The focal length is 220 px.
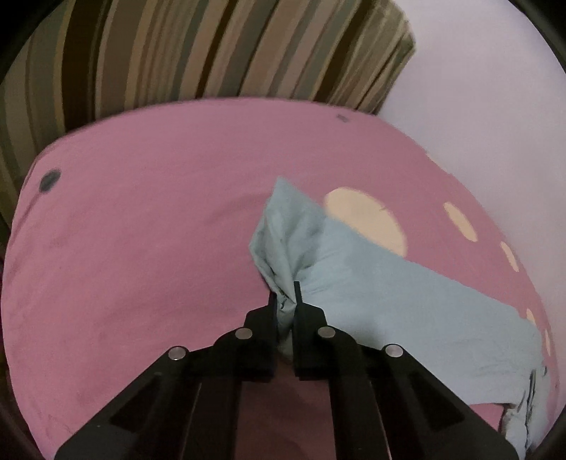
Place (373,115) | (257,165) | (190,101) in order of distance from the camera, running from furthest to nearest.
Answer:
(373,115), (190,101), (257,165)

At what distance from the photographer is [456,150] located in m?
0.517

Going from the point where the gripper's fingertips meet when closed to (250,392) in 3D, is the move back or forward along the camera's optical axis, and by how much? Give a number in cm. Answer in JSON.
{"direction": "back", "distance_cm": 3.8}

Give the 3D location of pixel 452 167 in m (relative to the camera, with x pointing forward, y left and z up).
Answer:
(0.551, -0.577, 0.236)

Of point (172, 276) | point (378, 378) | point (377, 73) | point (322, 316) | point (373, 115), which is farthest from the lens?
point (373, 115)

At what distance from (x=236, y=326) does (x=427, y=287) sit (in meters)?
0.166

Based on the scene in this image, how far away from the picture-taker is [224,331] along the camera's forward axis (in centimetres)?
10.9

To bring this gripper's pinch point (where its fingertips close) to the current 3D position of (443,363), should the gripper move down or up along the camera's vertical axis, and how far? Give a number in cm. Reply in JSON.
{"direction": "down", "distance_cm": 6.8}

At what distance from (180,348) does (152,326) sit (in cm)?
4.8

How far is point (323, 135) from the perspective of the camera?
1.097 feet

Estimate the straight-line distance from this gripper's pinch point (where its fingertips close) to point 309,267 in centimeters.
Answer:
2.3

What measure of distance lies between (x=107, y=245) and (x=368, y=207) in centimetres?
25.4

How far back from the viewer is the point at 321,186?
0.231 meters

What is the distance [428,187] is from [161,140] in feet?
1.543

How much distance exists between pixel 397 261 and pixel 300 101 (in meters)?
0.450

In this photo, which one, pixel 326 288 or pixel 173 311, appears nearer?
pixel 173 311

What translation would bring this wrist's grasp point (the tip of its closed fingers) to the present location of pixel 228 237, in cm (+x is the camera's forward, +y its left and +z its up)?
(2.1, 3.9, 3.4)

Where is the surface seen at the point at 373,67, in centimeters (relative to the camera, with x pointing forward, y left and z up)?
(48.9, -28.2, 53.2)

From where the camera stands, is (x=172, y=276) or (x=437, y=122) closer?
(x=172, y=276)

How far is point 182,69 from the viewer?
10.07 inches

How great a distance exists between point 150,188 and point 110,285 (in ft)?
0.301

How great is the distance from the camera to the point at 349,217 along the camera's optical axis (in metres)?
0.210

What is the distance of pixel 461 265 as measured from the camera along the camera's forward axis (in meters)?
0.238

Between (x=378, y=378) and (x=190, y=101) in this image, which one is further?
(x=190, y=101)

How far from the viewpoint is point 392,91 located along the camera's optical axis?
2.012 feet

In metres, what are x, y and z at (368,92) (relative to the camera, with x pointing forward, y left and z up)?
(0.580, -0.286, 0.490)

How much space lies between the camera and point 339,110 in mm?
513
